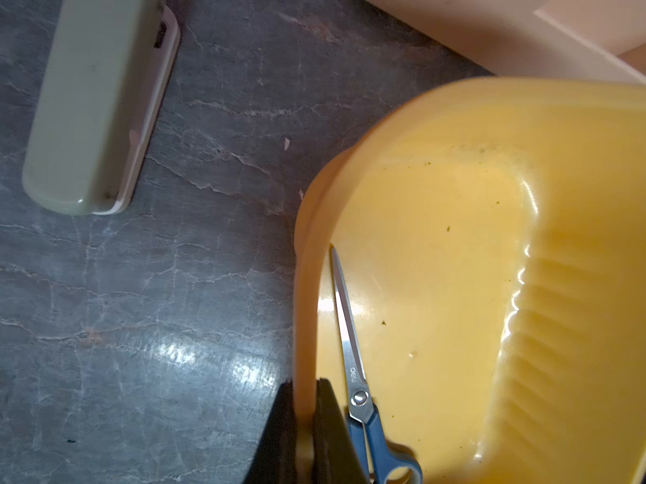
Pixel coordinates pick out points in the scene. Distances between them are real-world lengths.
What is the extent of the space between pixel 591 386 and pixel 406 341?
3.63 inches

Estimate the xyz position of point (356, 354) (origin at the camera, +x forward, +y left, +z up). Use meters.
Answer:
(0.155, -0.018, -0.059)

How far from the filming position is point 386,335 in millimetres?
159

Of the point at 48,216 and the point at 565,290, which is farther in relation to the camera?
the point at 565,290

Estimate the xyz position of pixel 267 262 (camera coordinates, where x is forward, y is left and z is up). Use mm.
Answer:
(163, 34, -12)

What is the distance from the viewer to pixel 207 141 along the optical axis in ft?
0.490

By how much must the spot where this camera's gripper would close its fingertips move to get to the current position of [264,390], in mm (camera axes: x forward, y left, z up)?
(75, 31, -38)

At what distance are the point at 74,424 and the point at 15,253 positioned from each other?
3.79 inches

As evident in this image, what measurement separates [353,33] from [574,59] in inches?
4.62

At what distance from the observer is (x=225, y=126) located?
0.151m

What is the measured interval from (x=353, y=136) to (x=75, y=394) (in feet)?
0.705

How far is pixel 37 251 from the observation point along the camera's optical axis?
0.135m

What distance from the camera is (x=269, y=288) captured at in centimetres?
16.5

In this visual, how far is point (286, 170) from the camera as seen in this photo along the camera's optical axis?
16.1 cm

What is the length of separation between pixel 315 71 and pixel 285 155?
0.161 ft

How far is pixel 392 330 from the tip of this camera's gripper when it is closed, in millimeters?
79

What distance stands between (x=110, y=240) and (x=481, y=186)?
8.01 inches

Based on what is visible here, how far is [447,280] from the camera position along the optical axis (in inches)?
6.33

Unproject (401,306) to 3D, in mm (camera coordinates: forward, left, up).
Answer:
(157, -44, -34)

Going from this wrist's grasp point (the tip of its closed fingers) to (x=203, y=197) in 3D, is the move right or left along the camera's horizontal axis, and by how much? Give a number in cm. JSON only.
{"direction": "left", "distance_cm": 6.2}

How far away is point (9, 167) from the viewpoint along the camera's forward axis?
12.9cm

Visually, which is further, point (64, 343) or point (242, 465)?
point (242, 465)

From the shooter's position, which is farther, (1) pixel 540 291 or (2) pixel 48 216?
(1) pixel 540 291

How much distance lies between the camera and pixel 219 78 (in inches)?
5.82

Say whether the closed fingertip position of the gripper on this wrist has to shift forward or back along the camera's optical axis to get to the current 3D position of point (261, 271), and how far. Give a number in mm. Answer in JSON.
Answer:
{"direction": "forward", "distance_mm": 68}
